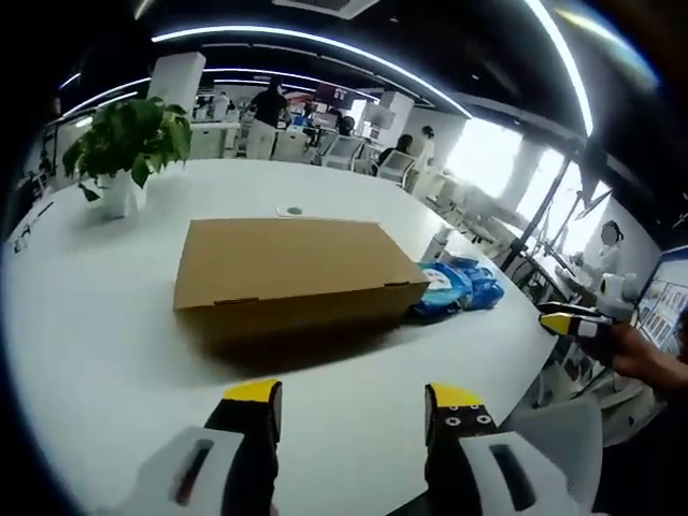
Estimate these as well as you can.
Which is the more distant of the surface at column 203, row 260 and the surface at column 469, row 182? surface at column 469, row 182
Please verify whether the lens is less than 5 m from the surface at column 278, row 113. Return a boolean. true
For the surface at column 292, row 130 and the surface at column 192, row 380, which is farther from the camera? surface at column 292, row 130
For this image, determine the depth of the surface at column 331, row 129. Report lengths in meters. 2.56
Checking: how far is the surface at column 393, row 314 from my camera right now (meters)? 0.31
